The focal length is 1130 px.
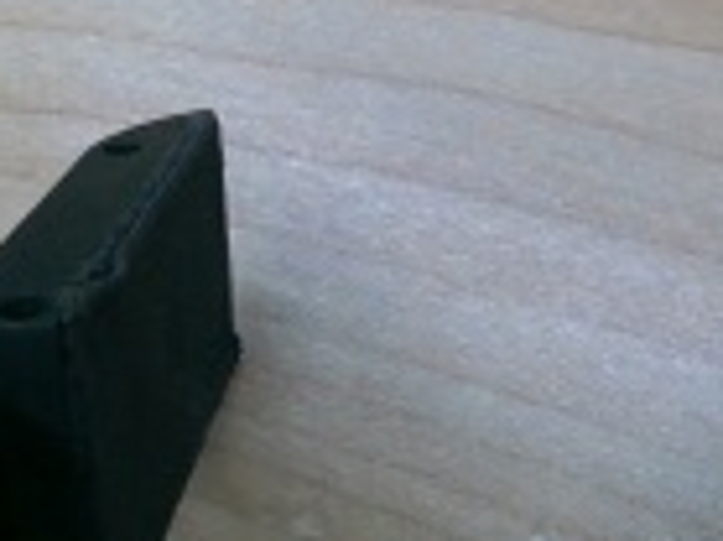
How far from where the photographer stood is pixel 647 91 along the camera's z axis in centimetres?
12.2

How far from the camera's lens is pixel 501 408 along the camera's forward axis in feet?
0.375

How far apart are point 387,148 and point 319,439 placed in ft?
0.106

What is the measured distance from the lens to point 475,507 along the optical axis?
11.1 cm

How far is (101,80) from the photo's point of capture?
0.431 feet

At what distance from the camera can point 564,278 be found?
0.118m

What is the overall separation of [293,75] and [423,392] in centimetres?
4.0

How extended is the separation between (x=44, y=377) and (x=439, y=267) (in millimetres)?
58

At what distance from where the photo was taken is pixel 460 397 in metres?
0.115

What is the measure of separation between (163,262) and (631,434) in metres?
0.053

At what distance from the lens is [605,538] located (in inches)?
4.30

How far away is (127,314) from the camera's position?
0.247 feet

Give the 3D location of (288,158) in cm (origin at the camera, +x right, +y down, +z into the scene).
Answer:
(-0.8, -1.3, 12.6)

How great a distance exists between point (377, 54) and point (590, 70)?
0.080 feet

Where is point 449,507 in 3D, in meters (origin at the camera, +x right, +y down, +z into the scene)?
(0.009, 0.023, 0.112)

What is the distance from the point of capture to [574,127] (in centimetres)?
12.3

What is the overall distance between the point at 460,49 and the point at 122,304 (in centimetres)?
6.6

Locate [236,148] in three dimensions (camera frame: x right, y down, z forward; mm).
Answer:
(-13, -14, 127)
